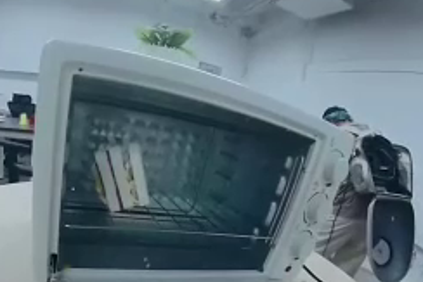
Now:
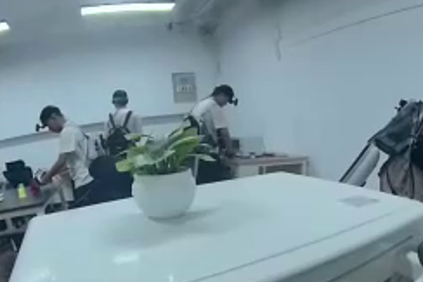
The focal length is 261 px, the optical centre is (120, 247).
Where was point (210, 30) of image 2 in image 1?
[249, 33]
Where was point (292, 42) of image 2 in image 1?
[319, 69]
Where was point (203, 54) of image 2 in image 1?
[235, 53]
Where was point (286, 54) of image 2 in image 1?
[310, 78]
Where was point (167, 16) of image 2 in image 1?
[213, 6]
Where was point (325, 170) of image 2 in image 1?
hidden
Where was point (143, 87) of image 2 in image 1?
hidden
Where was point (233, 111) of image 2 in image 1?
hidden
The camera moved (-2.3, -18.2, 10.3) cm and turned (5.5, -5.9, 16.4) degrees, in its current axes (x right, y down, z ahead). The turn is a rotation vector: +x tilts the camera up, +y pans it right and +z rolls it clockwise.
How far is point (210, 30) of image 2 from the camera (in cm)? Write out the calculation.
Same point in image 1: (249, 33)
Lens distortion: too large to triangulate
Depth ≈ 370.8 cm
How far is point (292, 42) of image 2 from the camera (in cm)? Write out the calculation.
Same point in image 1: (319, 69)
Lens distortion: too large to triangulate
Depth ≈ 231.8 cm
